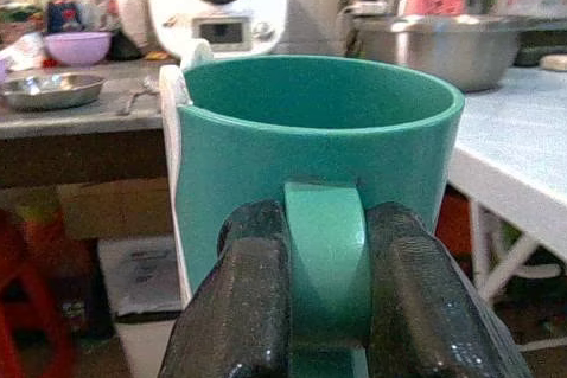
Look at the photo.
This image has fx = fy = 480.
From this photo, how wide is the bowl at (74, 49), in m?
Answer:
Around 0.069 m.
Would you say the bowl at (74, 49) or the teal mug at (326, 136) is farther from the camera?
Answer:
The bowl.
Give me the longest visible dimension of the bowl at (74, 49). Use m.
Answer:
Around 0.125 m.
